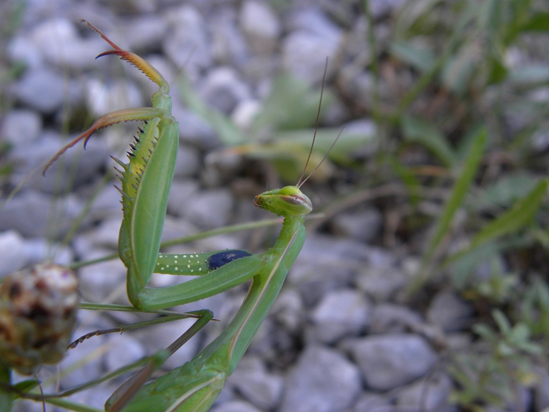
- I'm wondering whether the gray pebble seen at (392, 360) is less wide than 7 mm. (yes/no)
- no
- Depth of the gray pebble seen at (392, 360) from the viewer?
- The range from the camera to the gray pebble seen at (392, 360) is 209 mm.
